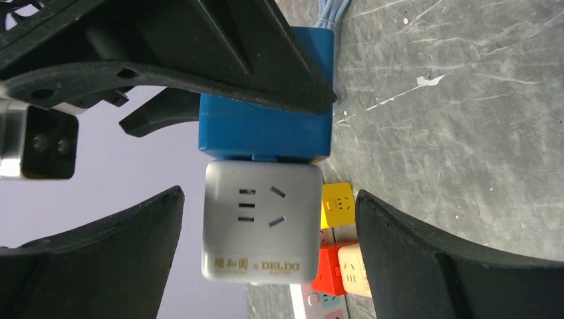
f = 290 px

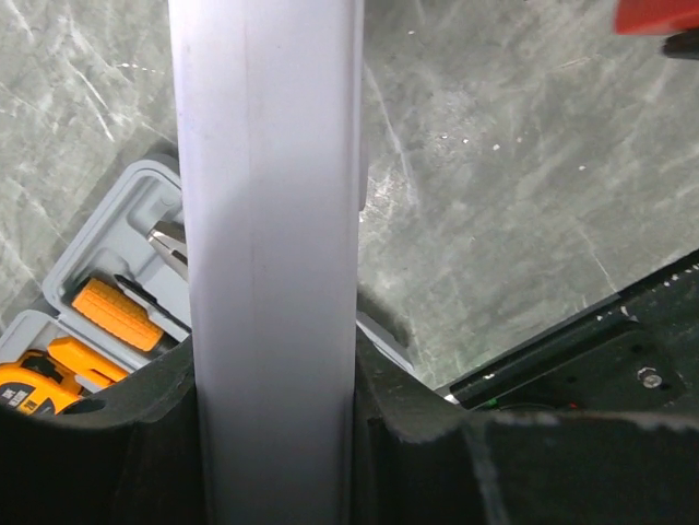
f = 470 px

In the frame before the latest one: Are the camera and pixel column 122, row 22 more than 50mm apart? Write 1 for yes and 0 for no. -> 1
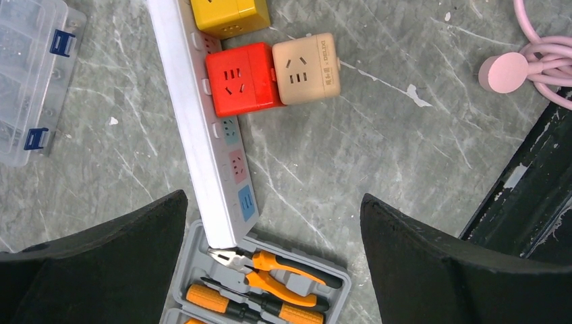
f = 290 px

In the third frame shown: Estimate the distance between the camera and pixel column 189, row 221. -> about 372mm
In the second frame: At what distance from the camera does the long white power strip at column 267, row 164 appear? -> about 71mm
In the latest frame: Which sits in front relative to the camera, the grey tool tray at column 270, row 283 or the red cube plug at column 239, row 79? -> the red cube plug
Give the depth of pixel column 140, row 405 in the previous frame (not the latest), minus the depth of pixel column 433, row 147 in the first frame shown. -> -244mm
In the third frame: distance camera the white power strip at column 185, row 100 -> about 264mm
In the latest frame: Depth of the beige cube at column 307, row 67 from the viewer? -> about 265mm
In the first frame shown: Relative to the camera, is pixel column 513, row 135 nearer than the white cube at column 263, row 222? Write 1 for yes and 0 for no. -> 0
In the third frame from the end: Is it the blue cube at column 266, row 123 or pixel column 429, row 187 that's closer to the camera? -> the blue cube at column 266, row 123
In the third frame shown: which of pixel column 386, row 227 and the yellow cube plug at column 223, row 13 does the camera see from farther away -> the yellow cube plug at column 223, row 13
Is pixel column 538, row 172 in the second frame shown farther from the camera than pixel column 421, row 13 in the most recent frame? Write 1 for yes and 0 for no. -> 0
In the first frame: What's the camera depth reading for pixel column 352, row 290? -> about 347mm
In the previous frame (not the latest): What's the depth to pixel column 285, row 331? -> about 79mm
